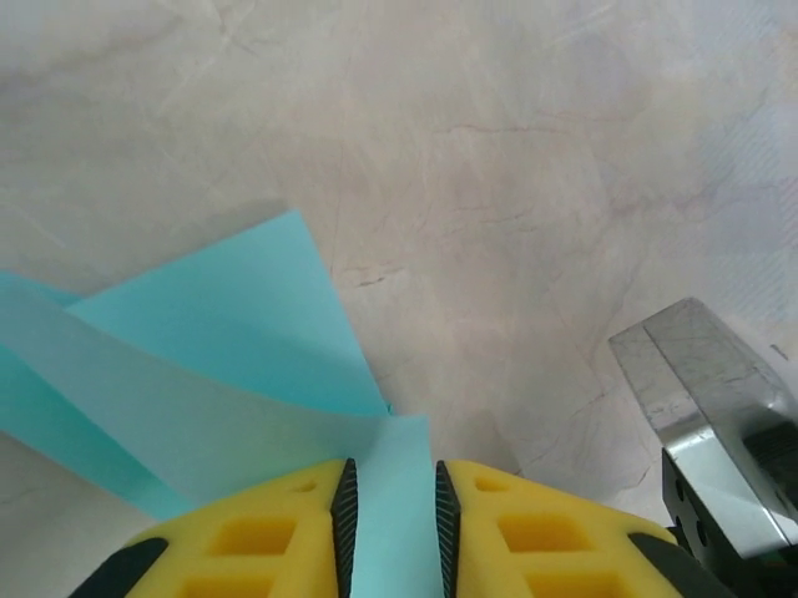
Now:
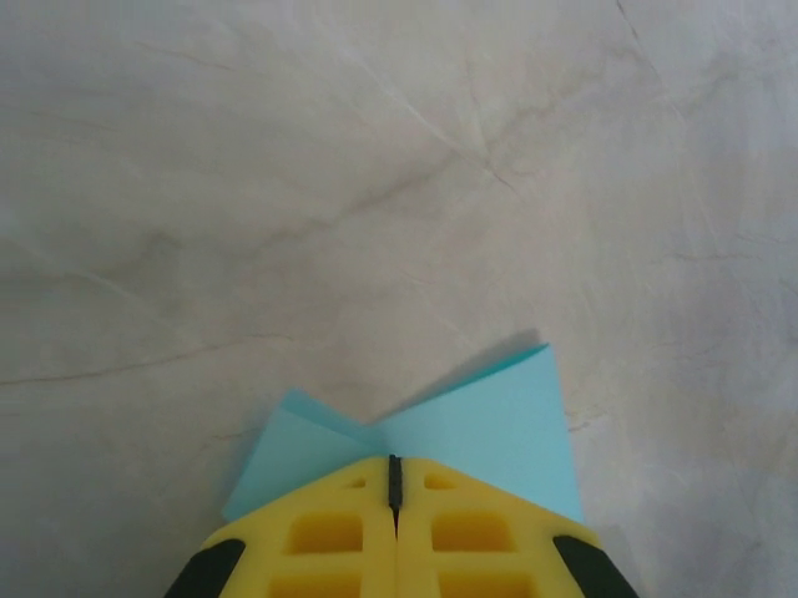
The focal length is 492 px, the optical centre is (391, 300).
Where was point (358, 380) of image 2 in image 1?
[97, 228]
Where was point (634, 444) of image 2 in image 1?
[442, 300]
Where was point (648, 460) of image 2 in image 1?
[463, 315]
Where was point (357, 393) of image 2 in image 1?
[97, 240]
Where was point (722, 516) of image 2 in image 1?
[558, 370]
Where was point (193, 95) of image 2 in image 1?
out of view
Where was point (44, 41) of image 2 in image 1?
out of view
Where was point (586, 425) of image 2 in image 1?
[381, 280]
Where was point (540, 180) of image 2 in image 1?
[289, 47]
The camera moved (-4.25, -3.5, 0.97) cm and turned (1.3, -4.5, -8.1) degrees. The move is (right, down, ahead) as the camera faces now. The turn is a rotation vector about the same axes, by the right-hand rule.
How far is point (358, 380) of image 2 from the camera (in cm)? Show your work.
In image 1: (97, 228)
Lens distortion: small
With the camera's turn undone = (97, 228) rotated by (-1.3, 4.5, 8.1) degrees = (160, 206)
Disparity in x = 160 - 358 = -198 px
Pixels from centre = 160 - 391 = -231 px
Depth = (focal length × move right - pixels from centre × move ahead) / disparity = (492 × (-4.25) - (-231) × 0.97) / (-198) = (-2091 - (-224.07)) / (-198) = -1866.93 / (-198) = 9.4 cm
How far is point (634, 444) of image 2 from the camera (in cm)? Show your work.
In image 1: (442, 300)
Lens distortion: small
With the camera's turn undone = (442, 300) rotated by (-1.3, 4.5, 8.1) degrees = (480, 321)
Disparity in x = 480 - 634 = -154 px
Pixels from centre = 480 - 391 = 89 px
Depth = (focal length × move right - pixels from centre × move ahead) / disparity = (492 × (-4.25) - 89 × 0.97) / (-154) = (-2091 - 86.33) / (-154) = -2177.33 / (-154) = 14.1 cm
